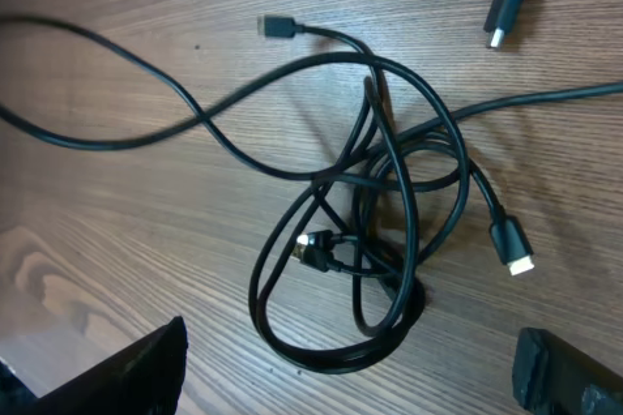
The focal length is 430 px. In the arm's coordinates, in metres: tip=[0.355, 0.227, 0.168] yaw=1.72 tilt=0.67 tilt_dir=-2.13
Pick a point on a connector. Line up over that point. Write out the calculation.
Connector: pixel (510, 239)
Where the gripper would land: (507, 256)
Offset right in the image ≈ 0.001 m
Offset up in the image ≈ 0.009 m
Image right, in the arm's axes = (cos(yaw), sin(yaw)) = (cos(1.72), sin(1.72)) = (-0.149, 0.989)
Image up, in the arm's axes = (-sin(yaw), cos(yaw)) = (-0.989, -0.149)
Move = offset right * image right + offset up * image up = 0.001 * (-0.149, 0.989) + 0.009 * (-0.989, -0.149) = (-0.009, 0.000) m
New position = tip + move = (0.355, 0.227) + (-0.009, 0.000) = (0.346, 0.227) m
Length of the move = sqrt((-0.009)^2 + 0.000^2) = 0.009 m
Lined up to begin with (within 0.02 m)? 0.009 < 0.02, so yes
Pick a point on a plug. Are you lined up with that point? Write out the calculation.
Plug: pixel (277, 26)
Where the gripper would land: (507, 256)
Offset right in the image ≈ -0.181 m
Offset up in the image ≈ 0.164 m
Image right, in the arm's axes = (cos(yaw), sin(yaw)) = (cos(1.72), sin(1.72)) = (-0.149, 0.989)
Image up, in the arm's axes = (-sin(yaw), cos(yaw)) = (-0.989, -0.149)
Move = offset right * image right + offset up * image up = -0.181 * (-0.149, 0.989) + 0.164 * (-0.989, -0.149) = (-0.135, -0.203) m
New position = tip + move = (0.355, 0.227) + (-0.135, -0.203) = (0.220, 0.024) m
Length of the move = sqrt((-0.135)^2 + (-0.203)^2) = 0.244 m
Lined up (within 0.02 m)? 0.244 >= 0.02, so no
